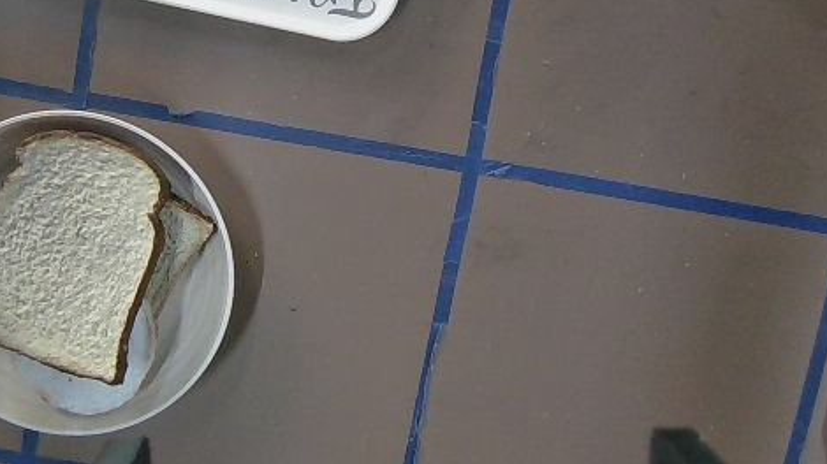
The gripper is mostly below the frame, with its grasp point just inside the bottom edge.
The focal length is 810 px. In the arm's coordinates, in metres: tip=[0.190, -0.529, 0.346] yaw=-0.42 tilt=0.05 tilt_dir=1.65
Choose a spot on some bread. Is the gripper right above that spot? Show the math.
Bread: at (67, 253)
Spot straight below the gripper: (370, 223)
Gap right in the image ~ -0.179 m
Gap up in the image ~ -0.012 m
Image right, in the arm's axes = (cos(yaw), sin(yaw)) = (cos(-0.42), sin(-0.42)) = (0.913, -0.408)
Image up, in the arm's axes = (-sin(yaw), cos(yaw)) = (0.408, 0.913)
Move = gap right * image right + gap up * image up = -0.179 * (0.913, -0.408) + (-0.012) * (0.408, 0.913) = (-0.168, 0.062) m
Goal = tip + move = (0.190, -0.529) + (-0.168, 0.062) = (0.022, -0.467) m
Distance to move = sqrt((-0.168)**2 + 0.062**2) = 0.179 m
Lined up (within 0.02 m)? 0.179 >= 0.02, so no
